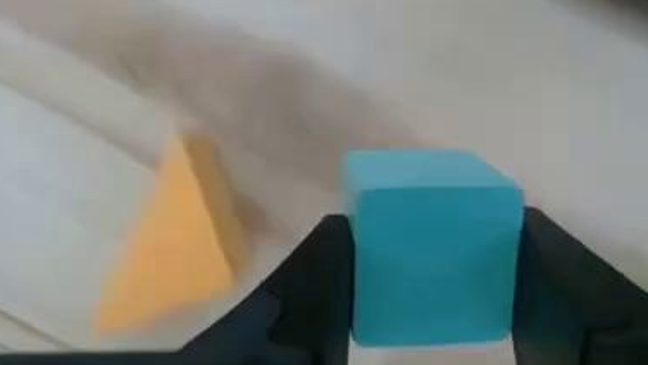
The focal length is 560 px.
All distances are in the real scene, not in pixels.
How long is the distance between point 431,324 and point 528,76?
9.8cm

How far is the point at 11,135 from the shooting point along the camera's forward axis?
17.1cm

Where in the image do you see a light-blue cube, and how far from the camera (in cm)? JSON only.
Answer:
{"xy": [433, 269], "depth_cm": 9.2}

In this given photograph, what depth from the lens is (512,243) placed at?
9.1 centimetres

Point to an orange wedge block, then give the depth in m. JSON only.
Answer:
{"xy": [169, 245], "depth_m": 0.142}

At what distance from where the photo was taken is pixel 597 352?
0.188 ft

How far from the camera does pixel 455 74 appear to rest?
0.536 ft

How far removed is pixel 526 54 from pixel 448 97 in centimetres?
2.7

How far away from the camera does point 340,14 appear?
0.164 m

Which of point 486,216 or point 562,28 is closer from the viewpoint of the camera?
point 486,216

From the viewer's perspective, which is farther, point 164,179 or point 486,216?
point 164,179

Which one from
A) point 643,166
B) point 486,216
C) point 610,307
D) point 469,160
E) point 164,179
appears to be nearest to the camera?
point 610,307

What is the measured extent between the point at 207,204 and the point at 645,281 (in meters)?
0.131

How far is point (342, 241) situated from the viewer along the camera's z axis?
0.091m

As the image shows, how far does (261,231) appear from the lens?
169mm

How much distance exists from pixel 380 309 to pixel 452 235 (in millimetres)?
17

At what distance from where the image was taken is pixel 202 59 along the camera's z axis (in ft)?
0.547

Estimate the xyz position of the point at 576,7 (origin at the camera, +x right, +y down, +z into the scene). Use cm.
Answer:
(7.6, -5.3, 16.0)

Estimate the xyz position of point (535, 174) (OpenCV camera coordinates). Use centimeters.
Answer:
(6.4, -0.2, 16.4)
